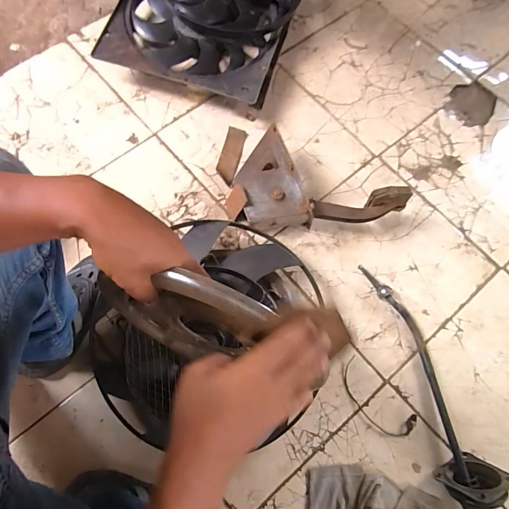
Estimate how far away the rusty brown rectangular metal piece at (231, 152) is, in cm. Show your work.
Edge pixels: (239, 128), (223, 180)
Actual size ≈ 13.9 cm
Size in the image = √((239 − 223)² + (180 − 128)²) = 54 px
Focal length ≈ 350 px
Distance = focal length × actual size / size in the image = 350 × 13.9 / 54 = 90.1 cm
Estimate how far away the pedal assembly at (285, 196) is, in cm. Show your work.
Edge pixels: (229, 128), (404, 208)
Actual size ≈ 44.7 cm
Size in the image = √((404 − 229)² + (208 − 128)²) = 192 px
Distance = focal length × actual size / size in the image = 350 × 44.7 / 192 = 81.5 cm
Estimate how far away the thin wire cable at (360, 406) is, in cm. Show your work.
Edge pixels: (341, 370), (415, 426)
Actual size ≈ 19.8 cm
Size in the image = √((415 − 341)² + (426 − 370)²) = 93 px
Distance = focal length × actual size / size in the image = 350 × 19.8 / 93 = 74.5 cm
